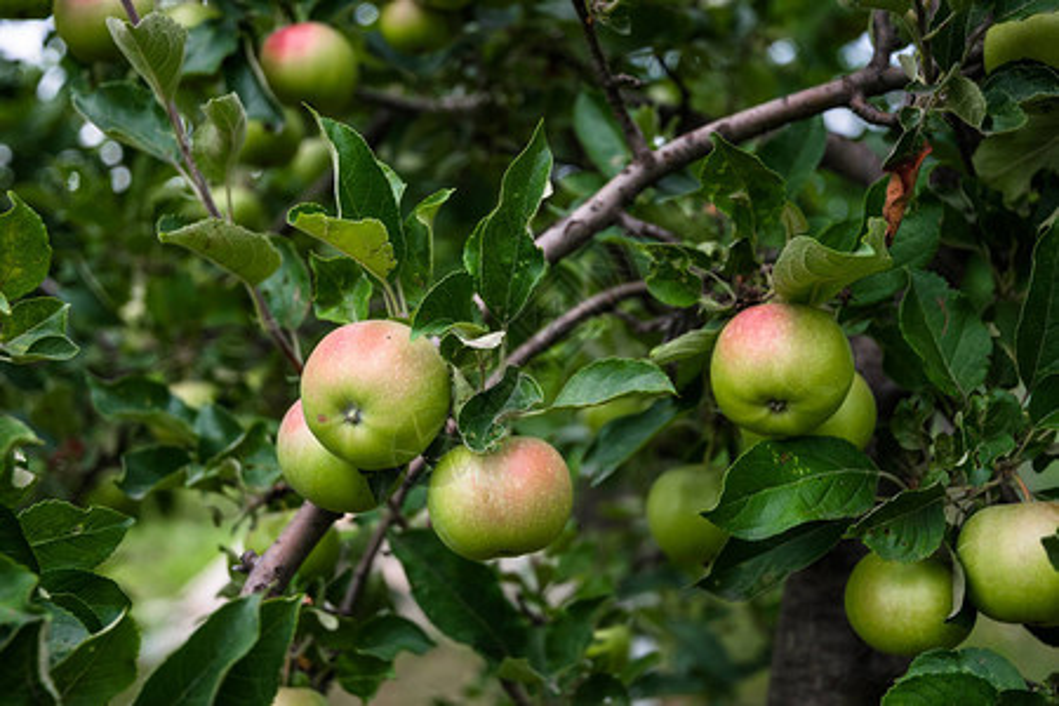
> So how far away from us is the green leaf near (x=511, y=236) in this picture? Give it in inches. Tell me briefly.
Somewhere near 28.8 inches.
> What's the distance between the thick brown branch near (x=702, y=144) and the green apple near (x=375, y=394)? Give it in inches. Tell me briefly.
10.2 inches or so.
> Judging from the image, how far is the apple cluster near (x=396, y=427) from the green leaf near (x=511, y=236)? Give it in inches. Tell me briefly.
Approximately 4.2 inches.
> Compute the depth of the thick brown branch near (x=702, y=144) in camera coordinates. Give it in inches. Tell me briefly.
Around 33.1 inches.
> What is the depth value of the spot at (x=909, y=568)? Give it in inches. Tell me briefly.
Looks like 29.7 inches.
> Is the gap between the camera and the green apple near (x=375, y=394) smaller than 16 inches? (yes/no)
No
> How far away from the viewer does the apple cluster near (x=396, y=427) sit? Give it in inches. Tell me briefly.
Maybe 27.2 inches.
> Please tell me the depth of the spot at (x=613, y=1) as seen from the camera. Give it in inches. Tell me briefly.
Estimated at 32.2 inches.
